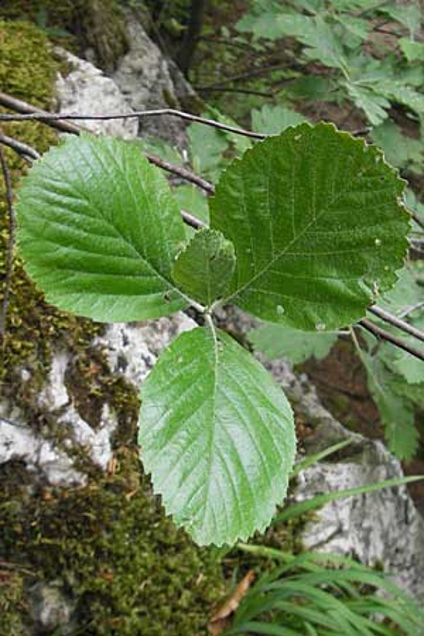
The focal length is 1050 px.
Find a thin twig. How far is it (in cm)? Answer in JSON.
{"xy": [233, 91], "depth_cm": 97.3}
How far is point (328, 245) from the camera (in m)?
0.445
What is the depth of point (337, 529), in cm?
71.9
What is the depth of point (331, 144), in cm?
43.5
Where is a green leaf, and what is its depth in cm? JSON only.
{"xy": [215, 438], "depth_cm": 44.5}
